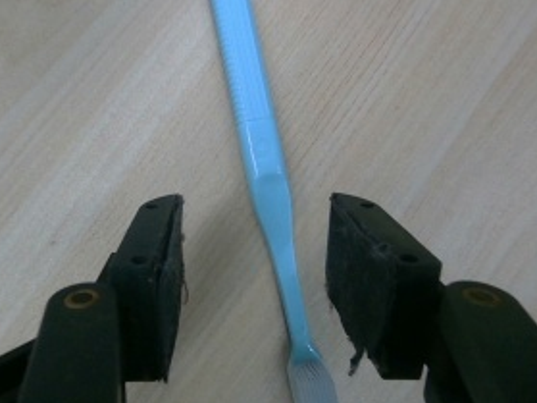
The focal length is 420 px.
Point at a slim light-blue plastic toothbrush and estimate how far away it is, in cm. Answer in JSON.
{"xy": [258, 149], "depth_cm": 13.0}
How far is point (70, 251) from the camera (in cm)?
13.5
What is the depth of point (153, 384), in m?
0.134
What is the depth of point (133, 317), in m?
0.071
